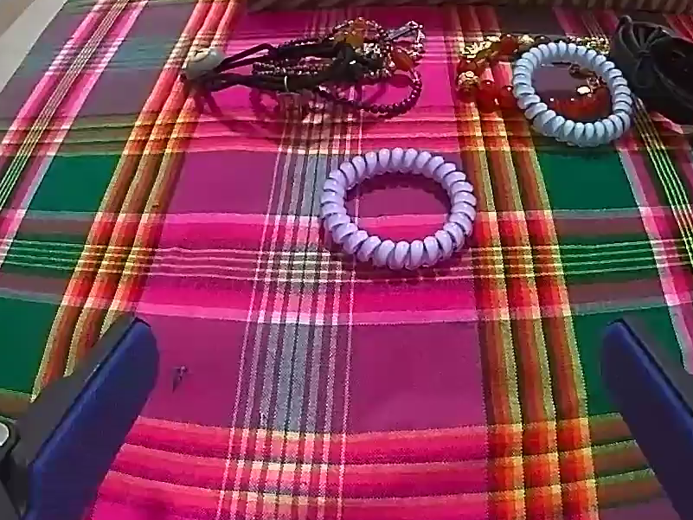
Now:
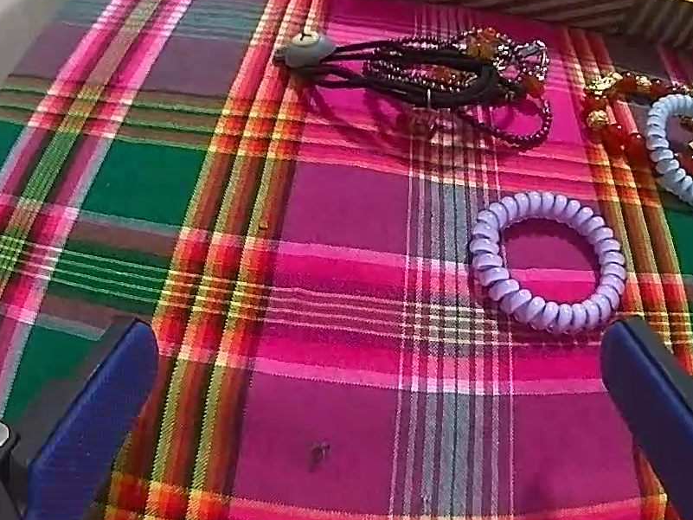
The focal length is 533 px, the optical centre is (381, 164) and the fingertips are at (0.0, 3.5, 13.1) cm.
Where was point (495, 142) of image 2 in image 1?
[362, 114]
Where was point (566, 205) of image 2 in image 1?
[416, 157]
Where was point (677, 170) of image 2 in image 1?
[545, 112]
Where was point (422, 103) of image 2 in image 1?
[284, 89]
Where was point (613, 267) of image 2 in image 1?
[463, 207]
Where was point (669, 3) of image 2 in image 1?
out of view
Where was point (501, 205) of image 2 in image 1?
[350, 164]
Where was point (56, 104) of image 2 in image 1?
[15, 136]
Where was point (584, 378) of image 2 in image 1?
[426, 309]
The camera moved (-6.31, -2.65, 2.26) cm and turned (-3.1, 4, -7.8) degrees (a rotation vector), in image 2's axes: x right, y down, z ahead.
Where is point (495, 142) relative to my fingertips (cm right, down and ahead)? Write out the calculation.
In image 1: (362, 114)
Lens distortion: small
Without the rotation = (362, 114) rotated by (3.1, -4, 7.8) degrees = (333, 80)
Disparity in x = 333 - 495 = -162 px
Pixels from centre = 333 - 381 = -48 px
Depth = (focal length * move right - pixels from centre * move ahead) / disparity = (533 * (-6.31) - (-48) * 2.26) / (-162) = (-3363.23 - (-108.48)) / (-162) = -3254.75 / (-162) = 20.1 cm
Right of the camera = (x - centre x) * depth / focal length = (495 - 381) * 20.1 / 533 = 4.3 cm
Down from the camera = (y - centre y) * depth / focal length = (142 - 164) * 20.1 / 533 = -0.8 cm
From the fingertips = (right, down, depth) - fingertips = (4.3, -0.8, 20.1) - (0.0, 3.5, 13.1) = (4.3, -4.3, 7.0) cm
Would the fingertips close on that exact spot? no
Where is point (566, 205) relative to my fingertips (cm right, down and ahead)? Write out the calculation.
In image 1: (416, 157)
Lens distortion: small
Without the rotation = (416, 157) rotated by (3.1, -4, 7.8) degrees = (381, 131)
Disparity in x = 381 - 566 = -185 px
Pixels from centre = 381 - 381 = 0 px
Depth = (focal length * move right - pixels from centre * move ahead) / disparity = (533 * (-6.31) - 0 * 2.26) / (-185) = (-3363.23 - 0) / (-185) = -3363.23 / (-185) = 18.2 cm
Right of the camera: about 6.6 cm
Down from the camera: about 1.5 cm
From the fingertips = (right, down, depth) - fingertips = (6.6, 1.5, 18.2) - (0.0, 3.5, 13.1) = (6.6, -2.0, 5.1) cm
Would the fingertips close on that exact spot? no
